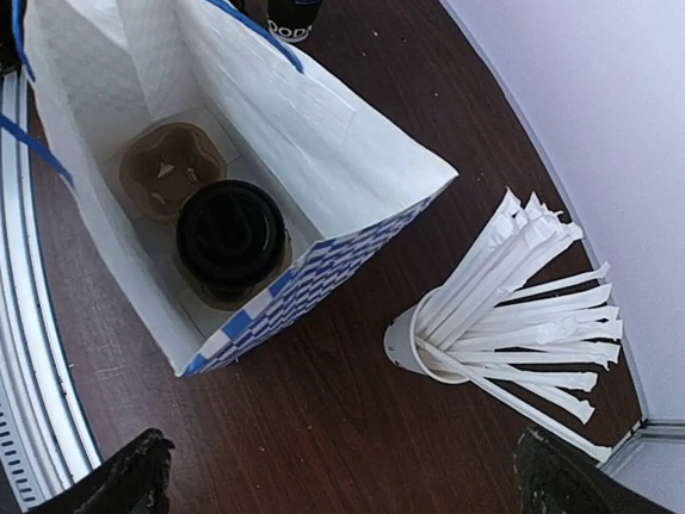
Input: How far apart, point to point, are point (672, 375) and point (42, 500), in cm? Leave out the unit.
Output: 86.2
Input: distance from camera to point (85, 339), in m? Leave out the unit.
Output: 0.365
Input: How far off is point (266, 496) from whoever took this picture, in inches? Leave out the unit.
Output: 14.6
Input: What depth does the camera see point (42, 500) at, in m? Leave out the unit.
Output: 0.301
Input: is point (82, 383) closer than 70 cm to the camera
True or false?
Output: true
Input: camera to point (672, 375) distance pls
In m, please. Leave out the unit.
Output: 0.470
